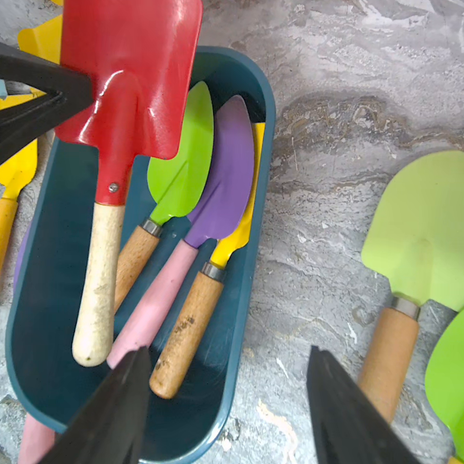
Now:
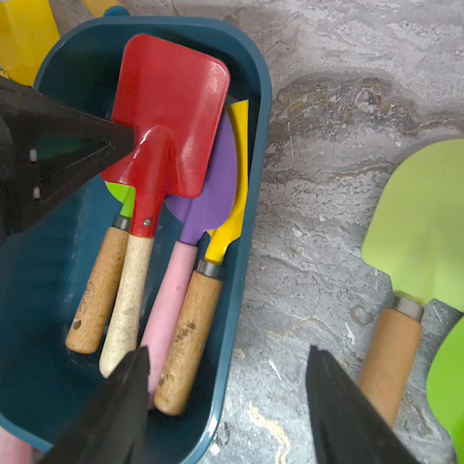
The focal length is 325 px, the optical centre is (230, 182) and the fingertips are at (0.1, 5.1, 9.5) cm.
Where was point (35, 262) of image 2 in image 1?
[58, 267]
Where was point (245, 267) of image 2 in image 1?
[252, 271]
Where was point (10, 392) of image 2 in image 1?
[42, 384]
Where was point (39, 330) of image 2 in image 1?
[63, 330]
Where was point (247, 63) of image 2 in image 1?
[254, 85]
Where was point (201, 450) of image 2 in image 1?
[208, 443]
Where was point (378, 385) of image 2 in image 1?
[377, 378]
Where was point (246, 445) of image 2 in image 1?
[255, 441]
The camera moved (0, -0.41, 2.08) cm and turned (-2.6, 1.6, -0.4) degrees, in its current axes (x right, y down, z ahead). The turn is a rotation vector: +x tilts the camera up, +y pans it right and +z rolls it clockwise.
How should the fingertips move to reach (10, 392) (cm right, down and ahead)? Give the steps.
Same point in image 1: (42, 384)
Lens distortion: small
Corrected for the turn = (42, 384) rotated by (2.6, -1.6, 0.4) degrees = (34, 366)
Disparity in y = 366 - 392 = -26 px
Pixels from centre = 366 - 182 = 184 px
Depth = (focal length · move down - pixels from centre · move ahead) / disparity = (325 · (-0.41) - 184 · 2.08) / (-26) = (-133.25 - 382.72) / (-26) = -515.97 / (-26) = 19.8 cm
Right of the camera ≈ -13.4 cm
Down from the camera ≈ 12.0 cm
From the fingertips = (right, down, depth) - fingertips = (-13.4, 12.0, 19.8) - (0.1, 5.1, 9.5) = (-13.5, 6.9, 10.3) cm
Between the fingers? no
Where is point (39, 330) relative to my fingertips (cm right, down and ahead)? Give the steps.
Same point in image 1: (63, 330)
Lens distortion: small
Corrected for the turn = (63, 330) rotated by (2.6, -1.6, 0.4) degrees = (54, 313)
Disparity in y = 313 - 330 = -17 px
Pixels from centre = 313 - 182 = 131 px
Depth = (focal length · move down - pixels from centre · move ahead) / disparity = (325 · (-0.41) - 131 · 2.08) / (-17) = (-133.25 - 272.48) / (-17) = -405.73 / (-17) = 23.9 cm
Right of the camera ≈ -14.1 cm
Down from the camera ≈ 10.1 cm
From the fingertips = (right, down, depth) - fingertips = (-14.1, 10.1, 23.9) - (0.1, 5.1, 9.5) = (-14.2, 5.0, 14.4) cm
Between the fingers? no
